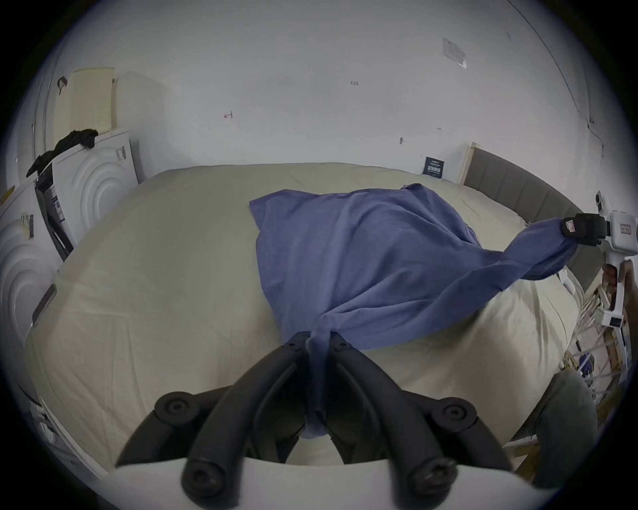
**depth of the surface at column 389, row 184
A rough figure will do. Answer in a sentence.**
Relative to the camera, the surface at column 389, row 184 sits at a depth of 69 cm.

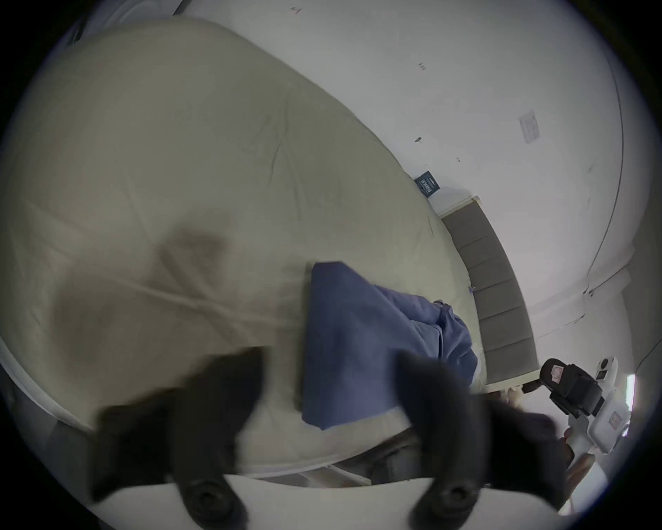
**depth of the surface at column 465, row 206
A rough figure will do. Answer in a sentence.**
Relative to the camera, the surface at column 465, row 206 sits at a depth of 115 cm.

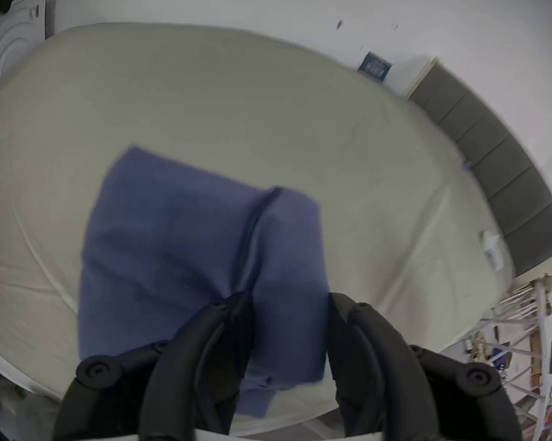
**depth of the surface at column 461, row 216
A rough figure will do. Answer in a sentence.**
Relative to the camera, the surface at column 461, row 216 sits at a depth of 44 cm.

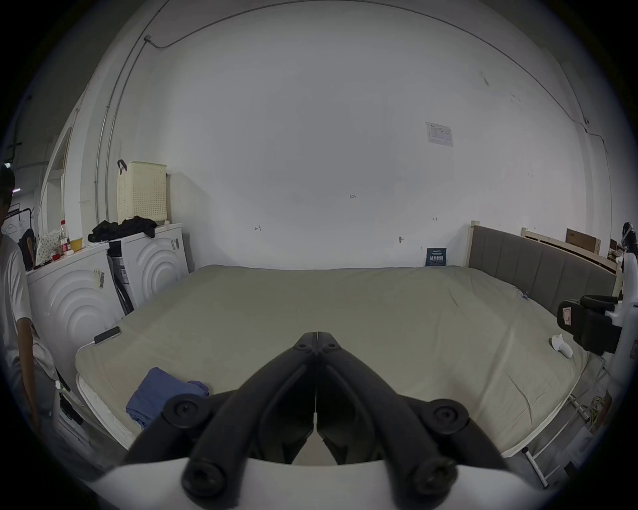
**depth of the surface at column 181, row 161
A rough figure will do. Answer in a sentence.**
Relative to the camera, the surface at column 181, row 161 sits at a depth of 112 cm.

